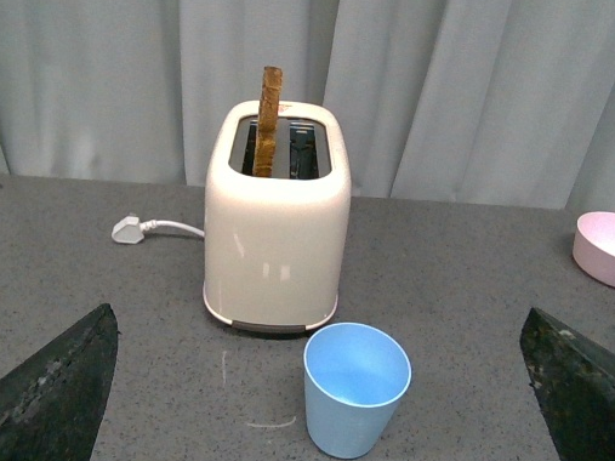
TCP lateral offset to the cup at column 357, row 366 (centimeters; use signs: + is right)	6.3
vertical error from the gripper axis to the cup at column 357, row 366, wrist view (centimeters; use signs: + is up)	-22.5
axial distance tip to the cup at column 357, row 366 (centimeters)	21.3
